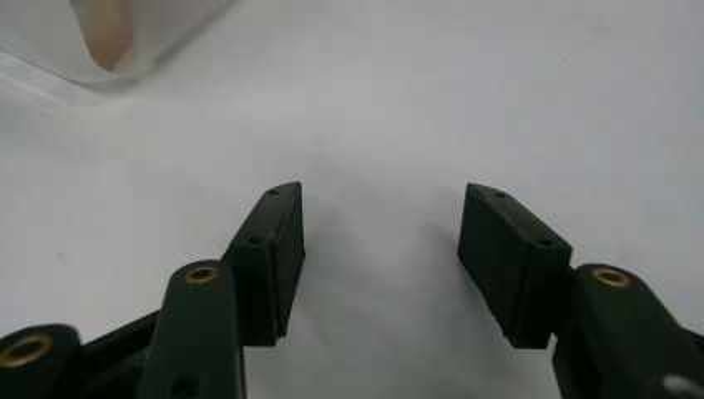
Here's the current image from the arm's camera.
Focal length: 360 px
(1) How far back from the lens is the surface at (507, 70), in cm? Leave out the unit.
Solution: 15.3
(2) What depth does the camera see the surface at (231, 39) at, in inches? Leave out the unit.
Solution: 6.4
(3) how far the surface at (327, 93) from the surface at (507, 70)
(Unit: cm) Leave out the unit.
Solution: 7.7
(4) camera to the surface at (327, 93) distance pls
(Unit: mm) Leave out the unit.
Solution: 146
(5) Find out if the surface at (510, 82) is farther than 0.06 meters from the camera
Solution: Yep
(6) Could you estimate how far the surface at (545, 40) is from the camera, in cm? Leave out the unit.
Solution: 16.3
